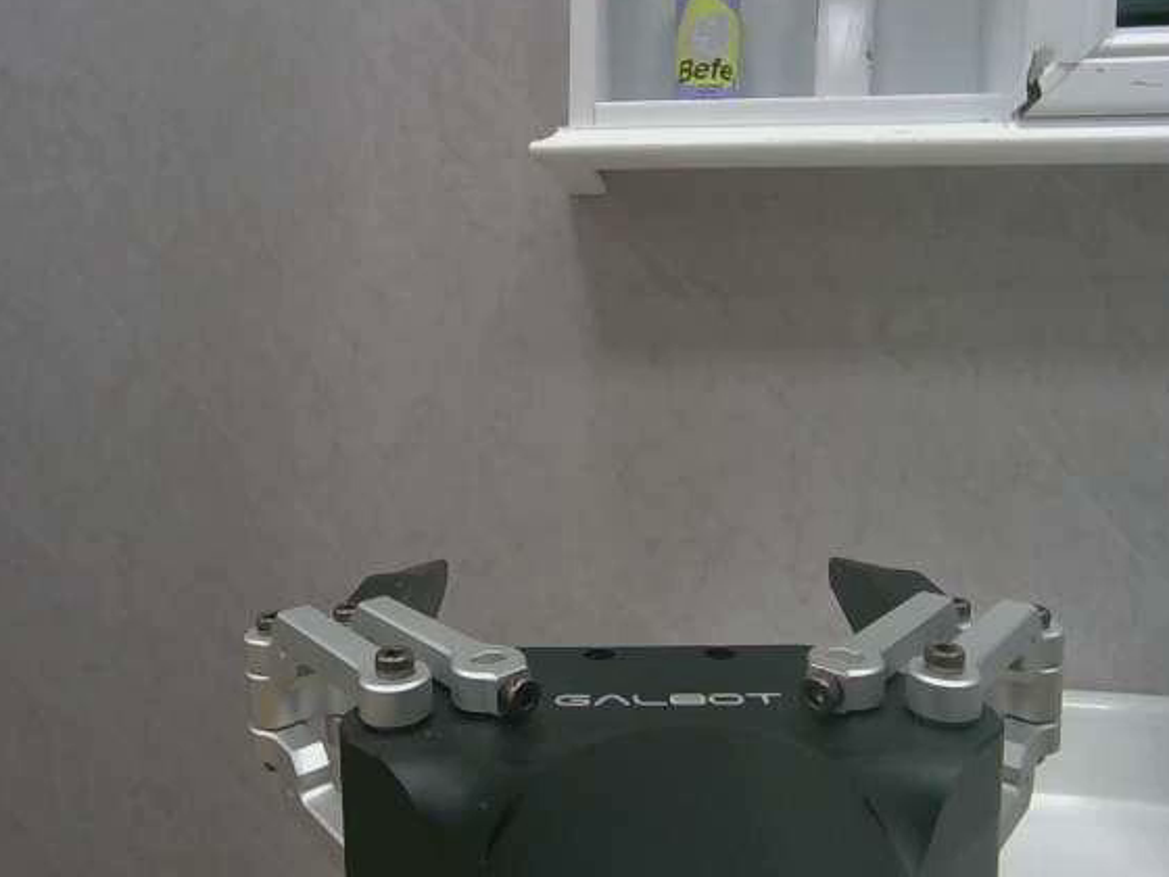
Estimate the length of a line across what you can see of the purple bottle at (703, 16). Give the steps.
True span ≈ 4.2 cm
Edge pixels: (677, 16), (740, 16)
Span in pixels = 740 - 677 = 63 px
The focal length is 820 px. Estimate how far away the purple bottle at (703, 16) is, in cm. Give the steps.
Distance = focal length × true span / span in pixels = 820 × 4.2 / 63 = 54.7 cm
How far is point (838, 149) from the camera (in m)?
0.490
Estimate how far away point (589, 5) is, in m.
0.526
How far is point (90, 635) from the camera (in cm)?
71.2
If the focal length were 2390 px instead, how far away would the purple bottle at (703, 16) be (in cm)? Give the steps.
Distance = focal length × true span / span in pixels = 2390 × 4.2 / 63 = 159.3 cm
